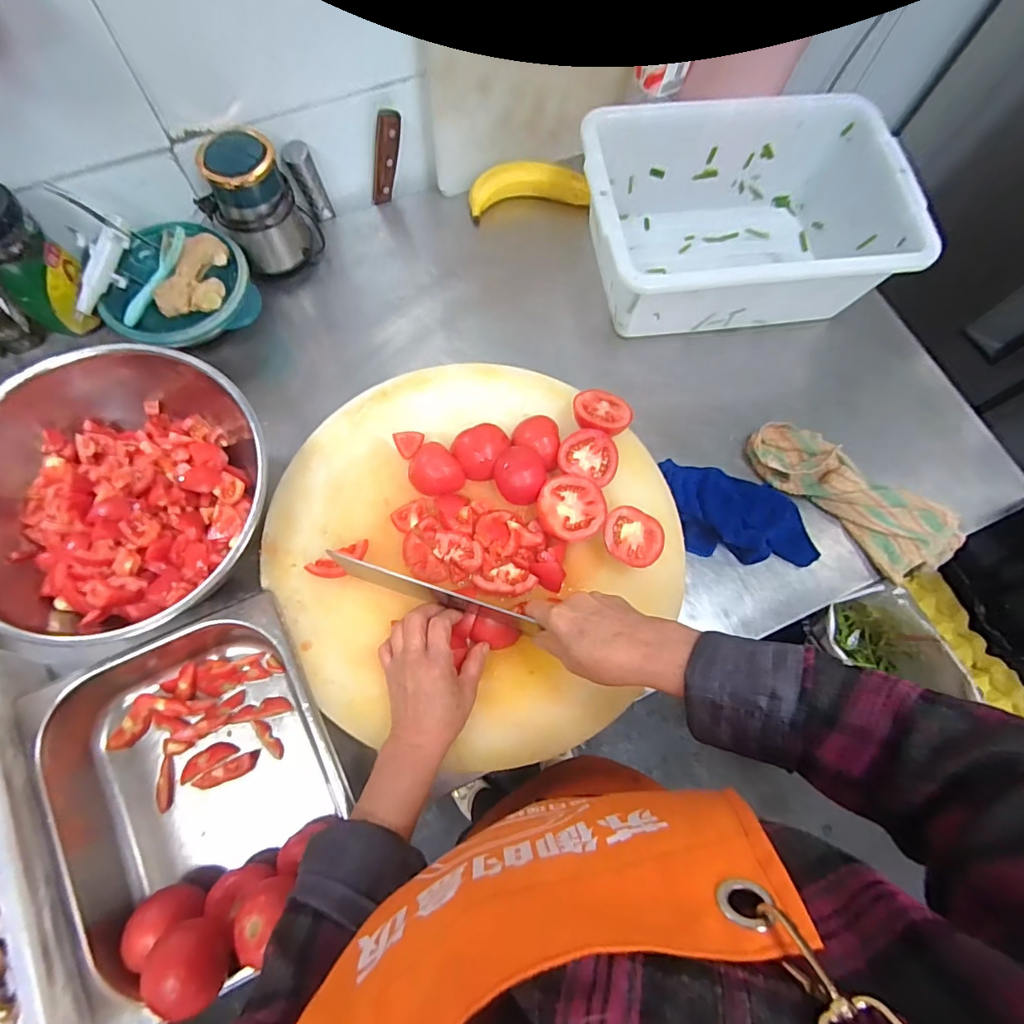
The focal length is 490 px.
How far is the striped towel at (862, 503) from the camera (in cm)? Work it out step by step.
Edge pixels: (746, 442), (948, 561)
Real size: about 28.6 cm
Apparent size = sqrt((948 - 746)^2 + (561 - 442)^2) = 234 px
Depth = focal length * real size / apparent size = 490 * 28.6 / 234 = 59.9 cm
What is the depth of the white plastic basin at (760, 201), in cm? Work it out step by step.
Edge pixels: (589, 228), (926, 198)
Real size: about 45.9 cm
Apparent size = sqrt((926 - 589)^2 + (228 - 198)^2) = 338 px
Depth = focal length * real size / apparent size = 490 * 45.9 / 338 = 66.5 cm
